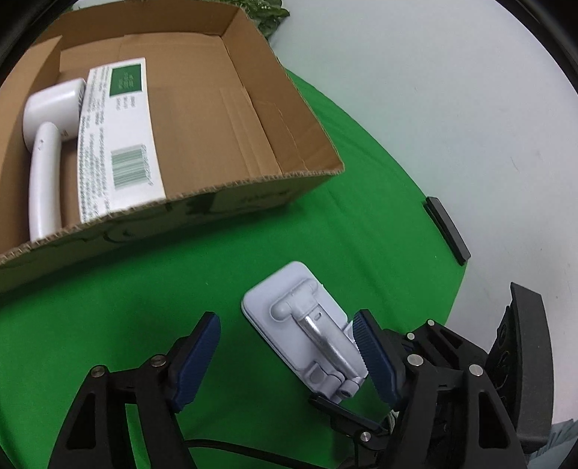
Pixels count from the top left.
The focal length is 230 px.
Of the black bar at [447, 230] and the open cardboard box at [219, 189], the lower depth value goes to the open cardboard box.
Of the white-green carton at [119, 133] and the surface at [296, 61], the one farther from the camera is the surface at [296, 61].
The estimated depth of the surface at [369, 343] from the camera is 0.081 metres.
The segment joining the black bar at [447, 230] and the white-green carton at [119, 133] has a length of 0.557 metres.
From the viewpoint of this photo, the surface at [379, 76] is 0.500 metres away.
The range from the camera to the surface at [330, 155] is 0.187 metres.
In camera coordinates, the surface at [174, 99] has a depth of 0.192 metres.
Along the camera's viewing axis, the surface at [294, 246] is 0.207 metres out.
